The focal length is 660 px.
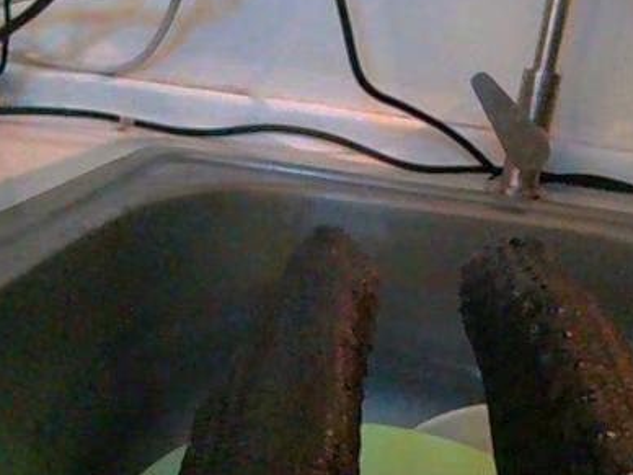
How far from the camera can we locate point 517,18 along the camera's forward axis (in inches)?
18.74

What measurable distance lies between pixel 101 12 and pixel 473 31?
28.5 centimetres

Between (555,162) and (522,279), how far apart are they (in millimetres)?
461

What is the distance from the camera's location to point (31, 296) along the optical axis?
273mm

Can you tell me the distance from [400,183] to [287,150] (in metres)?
0.101

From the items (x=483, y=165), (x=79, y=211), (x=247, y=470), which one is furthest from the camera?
(x=483, y=165)

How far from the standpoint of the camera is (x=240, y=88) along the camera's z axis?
526 millimetres

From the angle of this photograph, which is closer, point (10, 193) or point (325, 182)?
point (10, 193)

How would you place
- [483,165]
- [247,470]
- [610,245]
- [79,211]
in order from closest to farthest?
[247,470], [79,211], [610,245], [483,165]

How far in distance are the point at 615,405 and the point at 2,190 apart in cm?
35.7

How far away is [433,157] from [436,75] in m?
0.064

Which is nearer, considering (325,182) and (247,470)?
(247,470)

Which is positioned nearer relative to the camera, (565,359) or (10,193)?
(565,359)

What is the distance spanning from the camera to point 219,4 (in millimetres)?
502

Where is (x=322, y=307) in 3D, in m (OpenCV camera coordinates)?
(0.001, 0.008, 0.076)

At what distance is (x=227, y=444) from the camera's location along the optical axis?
6.3 cm

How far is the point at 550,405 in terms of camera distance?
0.225 feet

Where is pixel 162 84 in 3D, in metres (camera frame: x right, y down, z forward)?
(-0.121, -0.122, 0.531)

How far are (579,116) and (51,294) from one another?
0.406 m

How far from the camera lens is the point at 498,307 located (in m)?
0.088

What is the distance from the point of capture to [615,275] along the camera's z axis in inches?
16.96

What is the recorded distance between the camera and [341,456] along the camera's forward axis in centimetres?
6.2

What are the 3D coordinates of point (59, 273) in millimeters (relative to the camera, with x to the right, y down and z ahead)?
(-110, 15, 295)
